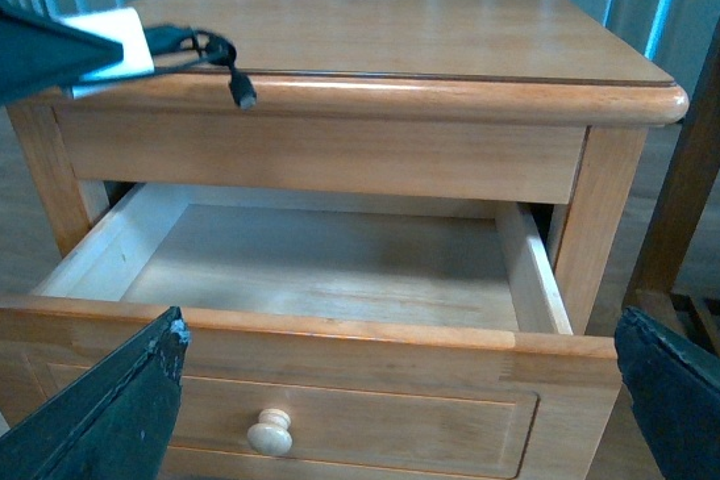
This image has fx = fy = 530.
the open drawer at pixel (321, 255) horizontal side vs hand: left
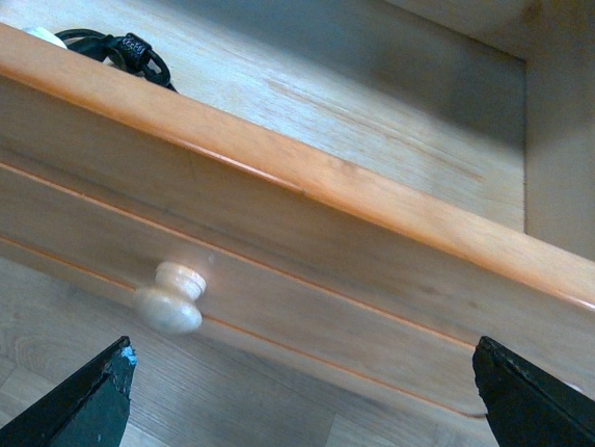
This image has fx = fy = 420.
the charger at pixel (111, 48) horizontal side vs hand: left
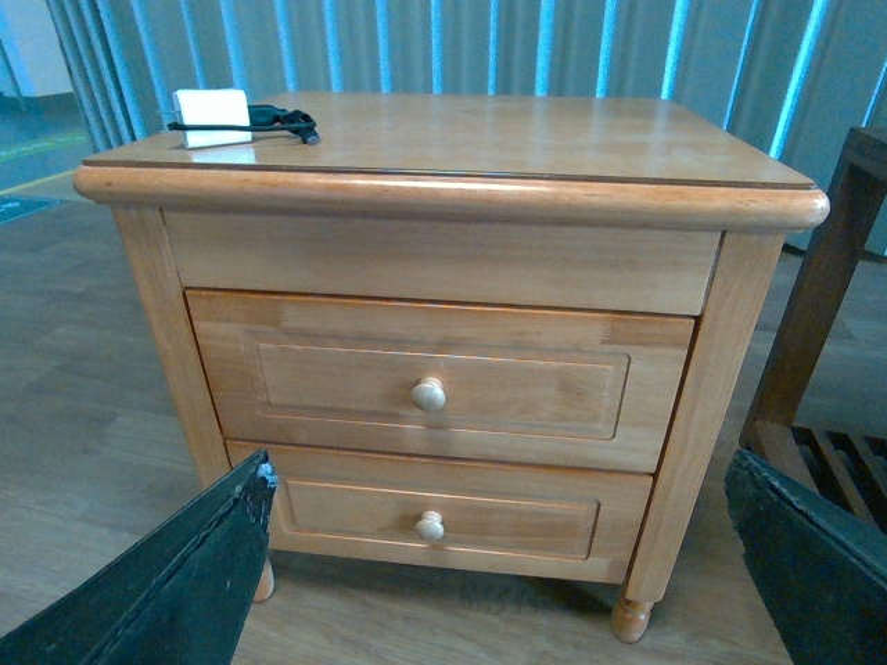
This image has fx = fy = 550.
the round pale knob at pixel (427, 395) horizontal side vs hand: left
